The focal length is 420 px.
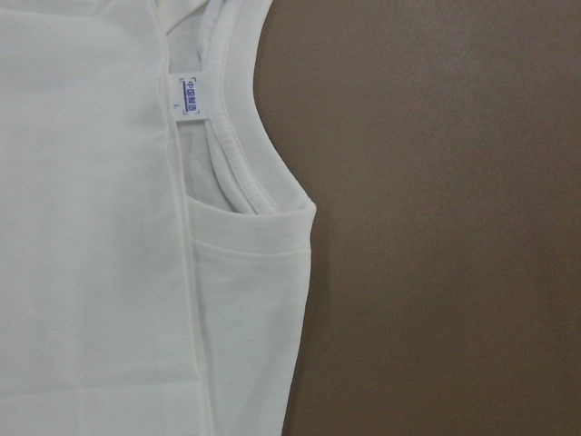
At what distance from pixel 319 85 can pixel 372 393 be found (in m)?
0.166

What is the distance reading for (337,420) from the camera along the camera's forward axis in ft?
0.650

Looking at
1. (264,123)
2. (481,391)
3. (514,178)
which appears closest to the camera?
(481,391)

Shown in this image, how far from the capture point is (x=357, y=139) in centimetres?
23.1

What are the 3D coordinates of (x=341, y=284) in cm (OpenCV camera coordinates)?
(2.5, 3.5, 21.3)

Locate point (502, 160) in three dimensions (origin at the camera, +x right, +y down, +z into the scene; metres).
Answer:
(0.110, -0.029, 0.219)

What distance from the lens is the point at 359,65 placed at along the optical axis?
0.790 ft

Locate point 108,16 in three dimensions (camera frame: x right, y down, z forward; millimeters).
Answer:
(-114, -125, 261)

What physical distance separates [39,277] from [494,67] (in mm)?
274

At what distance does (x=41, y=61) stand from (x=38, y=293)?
143 millimetres

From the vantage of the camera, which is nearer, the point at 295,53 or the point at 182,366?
the point at 182,366

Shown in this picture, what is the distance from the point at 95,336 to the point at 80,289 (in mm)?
27

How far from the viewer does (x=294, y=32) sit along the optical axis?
25.1 centimetres

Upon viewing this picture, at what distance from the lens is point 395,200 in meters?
0.220

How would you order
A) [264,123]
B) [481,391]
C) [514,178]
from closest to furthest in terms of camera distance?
[481,391] < [514,178] < [264,123]

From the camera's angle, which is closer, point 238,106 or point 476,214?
point 476,214

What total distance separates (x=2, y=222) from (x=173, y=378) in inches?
5.28

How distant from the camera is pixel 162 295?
0.218 m

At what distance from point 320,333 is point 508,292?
0.308ft

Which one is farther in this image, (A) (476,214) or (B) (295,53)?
(B) (295,53)

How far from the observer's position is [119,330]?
21.6cm

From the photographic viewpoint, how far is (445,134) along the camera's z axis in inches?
8.88

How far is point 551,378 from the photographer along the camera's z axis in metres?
0.192
